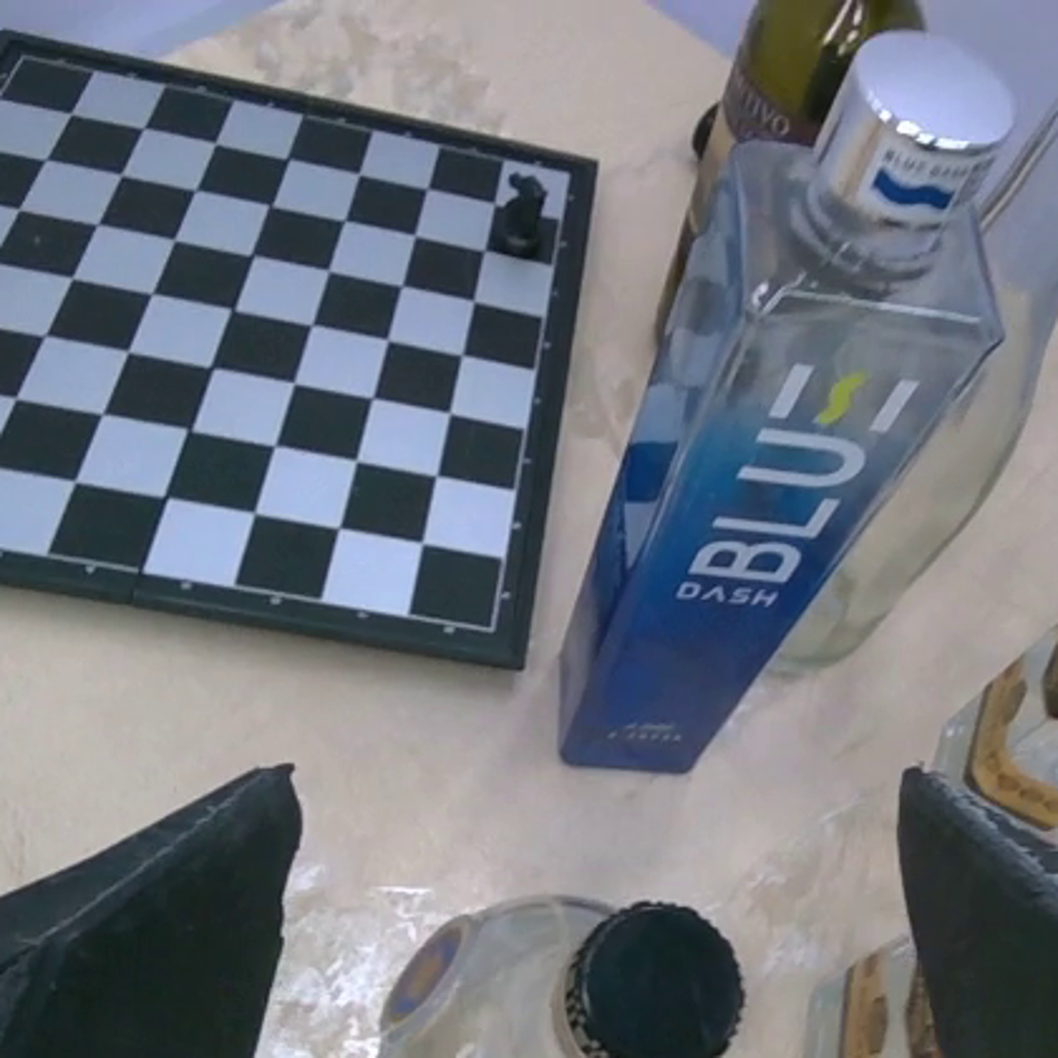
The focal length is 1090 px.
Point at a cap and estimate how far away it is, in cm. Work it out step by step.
Position in the image: (923, 112)
Edges: (839, 93), (988, 167)
Span in the image = √((988 - 839)² + (167 - 93)²) = 166 px
Real span ≈ 3.2 cm
Depth = focal length × real span / span in the image = 1090 × 3.2 / 166 = 21.0 cm
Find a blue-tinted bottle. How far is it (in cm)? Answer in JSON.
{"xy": [835, 321], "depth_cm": 22.6}
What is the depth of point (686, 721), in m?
0.415
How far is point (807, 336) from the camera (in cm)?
22.8
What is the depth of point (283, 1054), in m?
0.382
